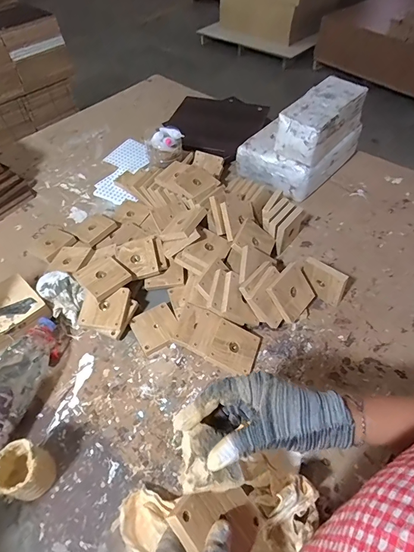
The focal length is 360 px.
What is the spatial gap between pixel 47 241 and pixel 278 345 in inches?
22.47

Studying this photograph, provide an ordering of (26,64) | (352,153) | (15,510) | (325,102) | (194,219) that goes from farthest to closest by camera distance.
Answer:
(26,64), (352,153), (325,102), (194,219), (15,510)

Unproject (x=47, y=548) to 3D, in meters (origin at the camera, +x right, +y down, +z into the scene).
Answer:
(-0.217, 0.370, 0.487)

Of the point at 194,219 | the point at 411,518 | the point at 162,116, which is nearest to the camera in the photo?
the point at 411,518

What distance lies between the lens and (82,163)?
3.446 feet

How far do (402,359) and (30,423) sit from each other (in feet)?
2.135

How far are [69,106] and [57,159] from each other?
115.5 centimetres

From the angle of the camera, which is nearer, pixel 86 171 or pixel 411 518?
pixel 411 518

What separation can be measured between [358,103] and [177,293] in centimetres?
66.3

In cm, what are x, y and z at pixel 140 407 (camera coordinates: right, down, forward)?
(-11.4, 22.4, 60.7)

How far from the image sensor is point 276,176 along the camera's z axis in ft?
3.032

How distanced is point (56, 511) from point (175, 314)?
0.362 meters

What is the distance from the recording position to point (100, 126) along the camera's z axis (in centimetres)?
116.5

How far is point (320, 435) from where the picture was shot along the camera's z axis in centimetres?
31.7

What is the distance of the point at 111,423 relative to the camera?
1.943 ft

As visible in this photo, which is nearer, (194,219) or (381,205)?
(194,219)

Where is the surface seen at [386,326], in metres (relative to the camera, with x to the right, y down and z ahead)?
(0.342, 0.097, 0.683)

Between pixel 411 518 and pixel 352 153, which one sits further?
pixel 352 153

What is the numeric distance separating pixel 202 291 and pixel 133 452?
0.290 m

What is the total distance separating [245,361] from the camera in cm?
63.1

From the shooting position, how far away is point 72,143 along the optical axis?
3.622ft

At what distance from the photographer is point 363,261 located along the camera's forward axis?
2.609 feet

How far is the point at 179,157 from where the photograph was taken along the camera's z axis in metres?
0.949
